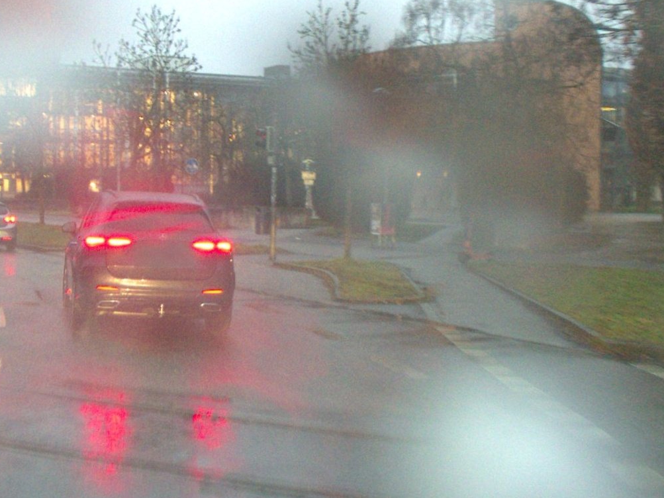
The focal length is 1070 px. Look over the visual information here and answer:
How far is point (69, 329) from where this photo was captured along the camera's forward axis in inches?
434

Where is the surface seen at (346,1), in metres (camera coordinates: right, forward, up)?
(0.35, 25.54, 5.66)

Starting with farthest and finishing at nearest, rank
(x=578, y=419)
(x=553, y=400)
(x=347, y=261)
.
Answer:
1. (x=347, y=261)
2. (x=553, y=400)
3. (x=578, y=419)

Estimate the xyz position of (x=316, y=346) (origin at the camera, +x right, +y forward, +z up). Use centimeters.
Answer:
(-17, 1157, -100)

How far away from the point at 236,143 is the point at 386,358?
2710 millimetres

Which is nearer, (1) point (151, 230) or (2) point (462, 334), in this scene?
(1) point (151, 230)

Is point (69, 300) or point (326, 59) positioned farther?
point (326, 59)

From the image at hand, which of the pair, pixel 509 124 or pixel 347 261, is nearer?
pixel 347 261

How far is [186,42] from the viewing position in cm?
3686

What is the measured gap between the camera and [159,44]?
3692 cm

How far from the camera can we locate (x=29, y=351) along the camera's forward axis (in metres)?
10.6

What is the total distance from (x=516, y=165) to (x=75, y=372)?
31725 millimetres

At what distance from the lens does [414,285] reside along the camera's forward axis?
18.8m

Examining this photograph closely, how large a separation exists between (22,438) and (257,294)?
5.09m

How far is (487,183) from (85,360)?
29827 millimetres

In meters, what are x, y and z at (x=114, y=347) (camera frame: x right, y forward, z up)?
(-2.29, 11.16, -0.99)

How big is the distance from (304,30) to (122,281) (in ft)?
49.8

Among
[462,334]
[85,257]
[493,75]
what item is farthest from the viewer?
[493,75]

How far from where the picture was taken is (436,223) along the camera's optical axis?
144 ft

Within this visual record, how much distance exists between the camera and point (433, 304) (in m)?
16.8

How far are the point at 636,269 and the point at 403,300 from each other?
6144 millimetres

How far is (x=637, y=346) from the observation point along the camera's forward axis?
12.2 m

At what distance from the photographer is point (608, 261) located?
23.4 metres
